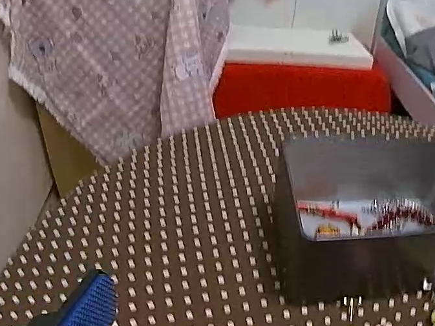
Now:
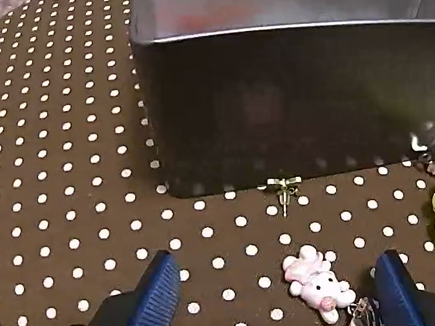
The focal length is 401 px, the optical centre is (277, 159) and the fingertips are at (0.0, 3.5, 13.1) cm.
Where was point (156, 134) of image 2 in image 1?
[283, 268]
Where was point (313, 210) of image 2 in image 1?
[366, 317]
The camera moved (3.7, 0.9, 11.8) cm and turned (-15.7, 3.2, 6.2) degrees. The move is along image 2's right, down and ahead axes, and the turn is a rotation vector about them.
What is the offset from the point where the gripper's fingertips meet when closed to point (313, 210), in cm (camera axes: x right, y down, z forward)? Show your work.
In image 1: (366, 317)
Lens distortion: too large to triangulate
Depth ≈ 14.1 cm
Right of the camera = (x - centre x) · depth / focal length = (313 - 277) · 14.1 / 401 = 1.3 cm
Down from the camera = (y - centre y) · depth / focal length = (210 - 159) · 14.1 / 401 = 1.8 cm
From the fingertips = (right, down, depth) - fingertips = (1.3, 1.8, 14.1) - (0.0, 3.5, 13.1) = (1.3, -1.7, 1.0) cm
Is that point where the fingertips would close? maybe
